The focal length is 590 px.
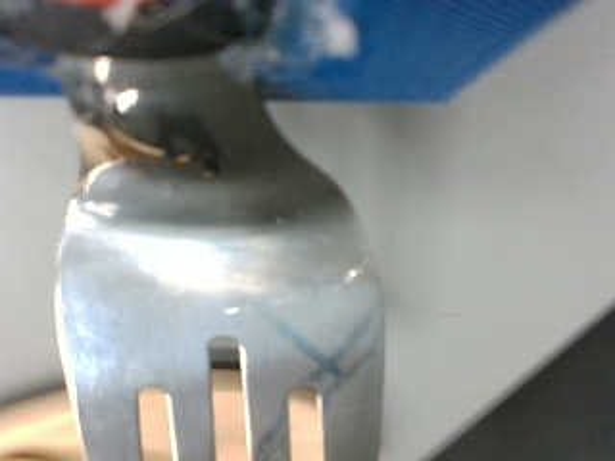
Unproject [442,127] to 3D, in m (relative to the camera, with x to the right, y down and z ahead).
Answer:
(0.031, -0.025, 0.145)

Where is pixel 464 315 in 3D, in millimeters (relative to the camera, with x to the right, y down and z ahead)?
(45, 27, 180)

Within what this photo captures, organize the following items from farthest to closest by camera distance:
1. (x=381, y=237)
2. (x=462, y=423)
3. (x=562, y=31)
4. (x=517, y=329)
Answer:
(x=462, y=423), (x=517, y=329), (x=381, y=237), (x=562, y=31)

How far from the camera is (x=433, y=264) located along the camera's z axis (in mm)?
167

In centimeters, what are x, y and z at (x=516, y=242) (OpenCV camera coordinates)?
(5.6, 0.4, 16.7)

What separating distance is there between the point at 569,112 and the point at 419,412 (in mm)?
114

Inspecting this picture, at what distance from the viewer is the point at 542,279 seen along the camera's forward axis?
0.176 m

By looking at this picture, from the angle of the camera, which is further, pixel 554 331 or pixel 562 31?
pixel 554 331

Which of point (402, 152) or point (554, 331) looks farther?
point (554, 331)

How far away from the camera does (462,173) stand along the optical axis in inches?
6.00

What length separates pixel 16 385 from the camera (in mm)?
178

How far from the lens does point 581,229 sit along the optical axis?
0.167 m

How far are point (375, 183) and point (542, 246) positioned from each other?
5.5cm

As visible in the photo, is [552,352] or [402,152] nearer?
[402,152]

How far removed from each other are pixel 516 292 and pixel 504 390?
45mm

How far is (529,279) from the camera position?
6.90 inches

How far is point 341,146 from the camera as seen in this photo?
0.475 feet

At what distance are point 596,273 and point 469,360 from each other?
47mm

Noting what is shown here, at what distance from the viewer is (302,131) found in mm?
141

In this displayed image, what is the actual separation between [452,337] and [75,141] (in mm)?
122

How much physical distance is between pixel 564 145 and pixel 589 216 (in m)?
0.026

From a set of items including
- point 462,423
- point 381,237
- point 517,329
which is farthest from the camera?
point 462,423

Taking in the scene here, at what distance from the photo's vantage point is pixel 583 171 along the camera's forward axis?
0.511 ft
